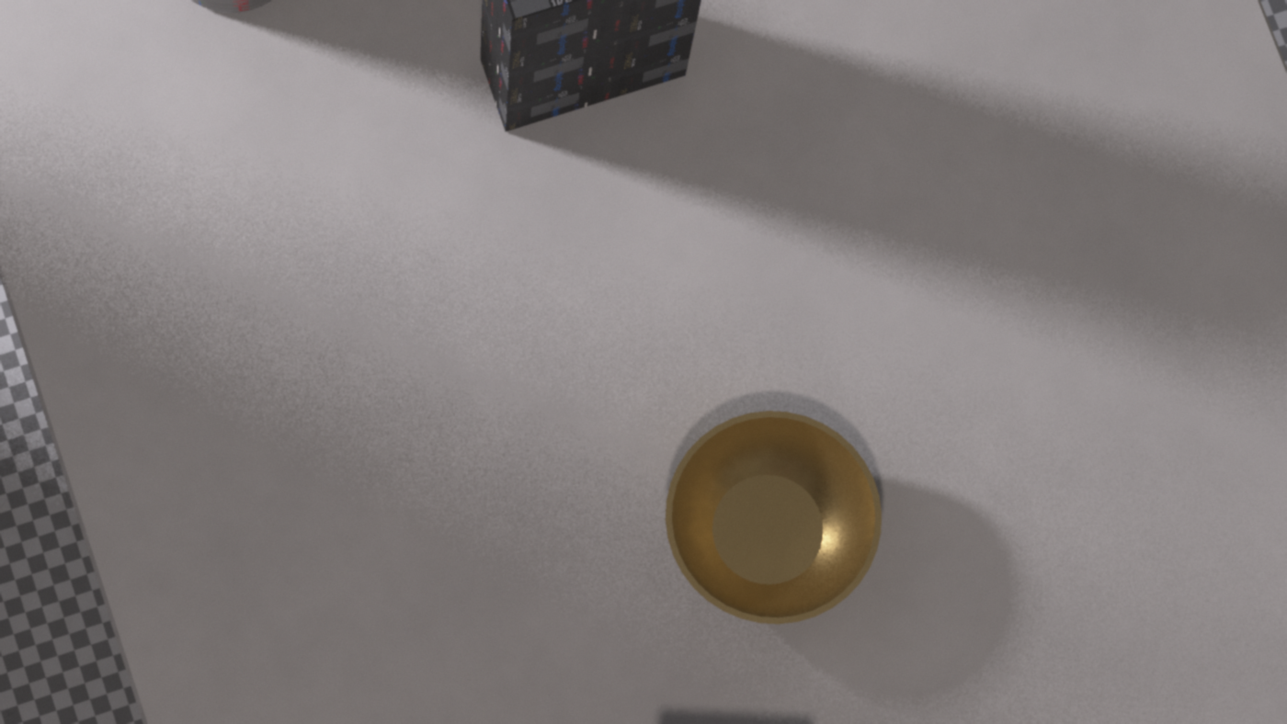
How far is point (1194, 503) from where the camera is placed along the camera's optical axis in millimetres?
1777

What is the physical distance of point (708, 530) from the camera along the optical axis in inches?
69.16

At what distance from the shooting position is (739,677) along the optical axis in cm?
174.8

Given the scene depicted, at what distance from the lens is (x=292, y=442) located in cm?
176.2

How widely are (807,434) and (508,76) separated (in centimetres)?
21.4

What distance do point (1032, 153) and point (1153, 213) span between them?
0.210 ft

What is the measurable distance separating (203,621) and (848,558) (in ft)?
0.976

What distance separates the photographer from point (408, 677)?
1.740 metres

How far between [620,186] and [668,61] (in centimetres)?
6.5

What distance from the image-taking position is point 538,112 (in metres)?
1.786

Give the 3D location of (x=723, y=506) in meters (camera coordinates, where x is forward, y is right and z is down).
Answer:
(1.761, 0.037, 0.067)

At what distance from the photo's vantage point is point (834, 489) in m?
1.757

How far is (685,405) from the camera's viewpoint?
5.824 feet

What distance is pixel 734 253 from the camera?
1793mm

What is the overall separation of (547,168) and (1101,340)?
27.4 centimetres

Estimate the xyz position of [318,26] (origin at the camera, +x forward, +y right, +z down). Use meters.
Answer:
(1.808, -0.155, -0.160)

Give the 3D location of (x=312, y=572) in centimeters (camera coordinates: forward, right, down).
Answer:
(174.8, -15.3, 9.7)

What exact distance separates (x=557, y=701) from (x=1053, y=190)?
0.341 metres
